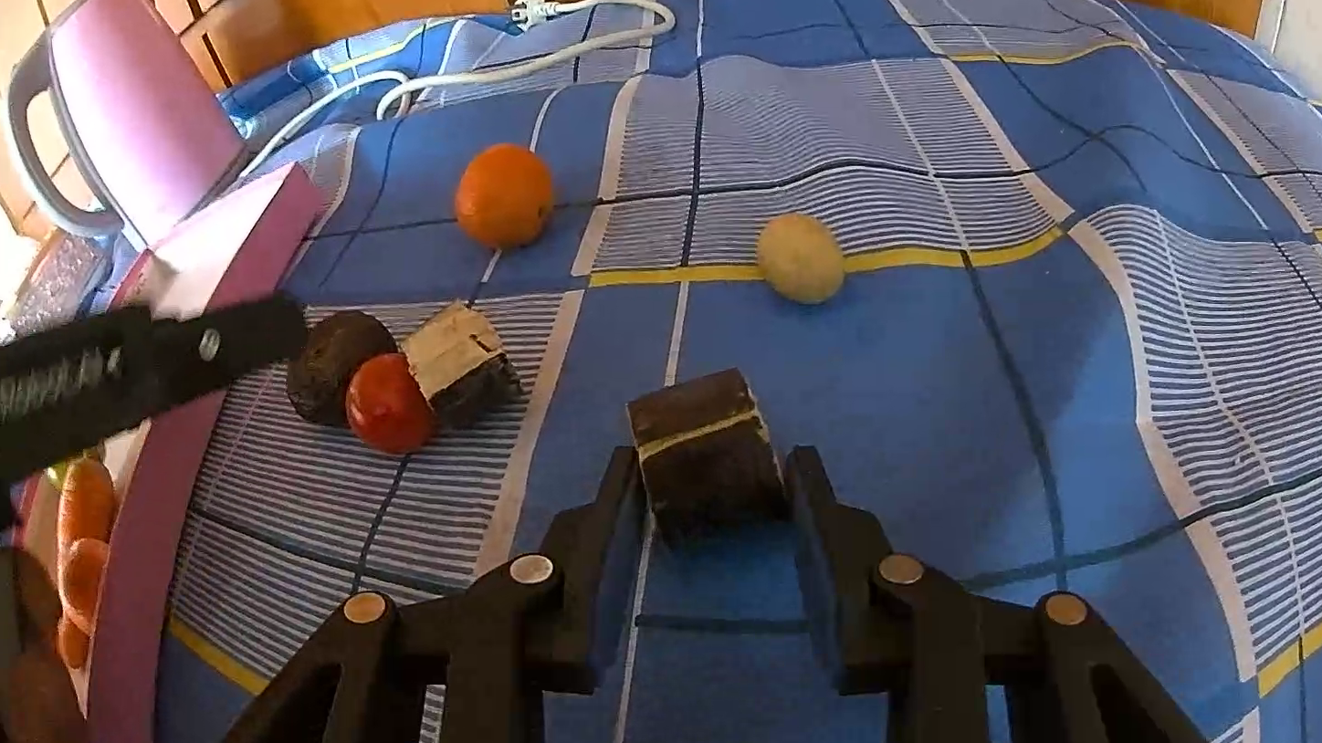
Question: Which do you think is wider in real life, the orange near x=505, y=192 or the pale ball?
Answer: the orange

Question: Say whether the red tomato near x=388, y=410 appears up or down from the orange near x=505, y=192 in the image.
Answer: down

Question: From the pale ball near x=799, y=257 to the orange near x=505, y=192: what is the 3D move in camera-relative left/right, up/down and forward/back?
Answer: left 9.8 cm / up 2.8 cm / forward 3.2 cm

